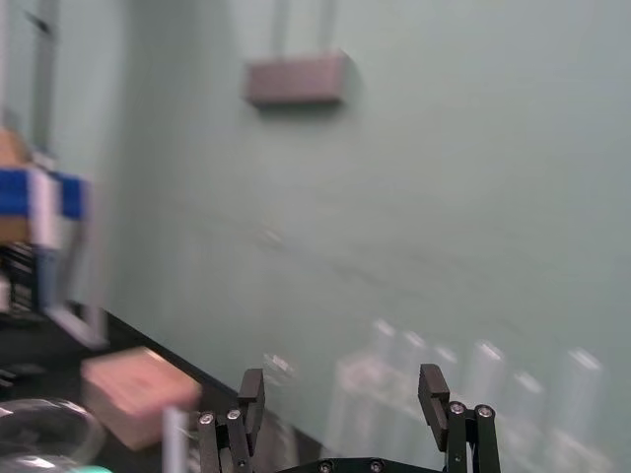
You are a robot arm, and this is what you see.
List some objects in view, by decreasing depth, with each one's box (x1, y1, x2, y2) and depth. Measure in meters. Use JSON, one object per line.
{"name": "brown cardboard box", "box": [0, 128, 30, 244], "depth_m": 1.501}
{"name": "pink box", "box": [82, 348, 201, 450], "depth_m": 0.438}
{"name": "clear glass dish", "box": [0, 399, 105, 473], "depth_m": 0.290}

